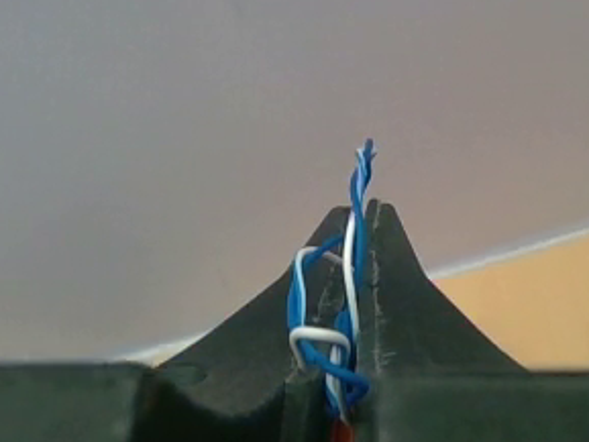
Of the spot at pixel x=484, y=172 and the spot at pixel x=388, y=5, the camera is farther from the spot at pixel x=484, y=172.
Looking through the camera, the spot at pixel x=135, y=100 is about 61.3 centimeters away.
The segment joining the spot at pixel x=388, y=5 and the spot at pixel x=323, y=76 has a length of 7.7 centimeters.
The real-world distance between the spot at pixel x=396, y=25 and the spot at pixel x=378, y=174 is approximately 14.7 centimeters.
The distance from the camera to the spot at pixel x=378, y=174 is 67.1 centimeters.
Given the spot at pixel x=504, y=255 and the spot at pixel x=323, y=76, the farther one from the lens is the spot at pixel x=504, y=255.
